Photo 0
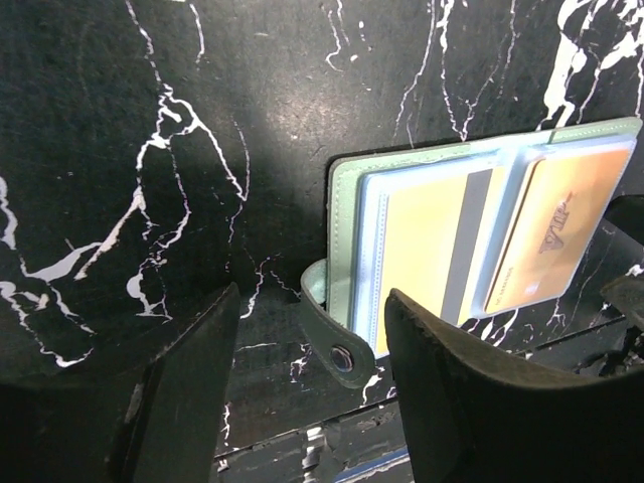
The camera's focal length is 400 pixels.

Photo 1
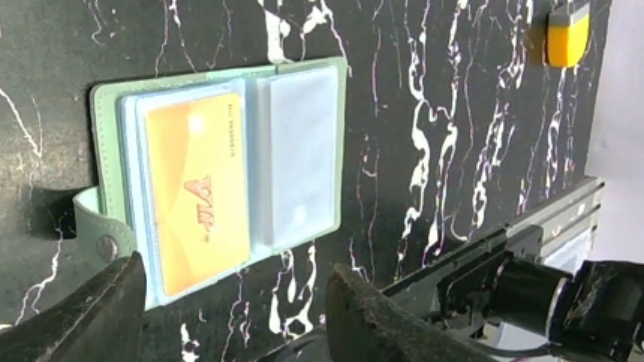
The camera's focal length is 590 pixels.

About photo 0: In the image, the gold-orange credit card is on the right.
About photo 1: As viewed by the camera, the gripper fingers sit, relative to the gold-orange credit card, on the right.
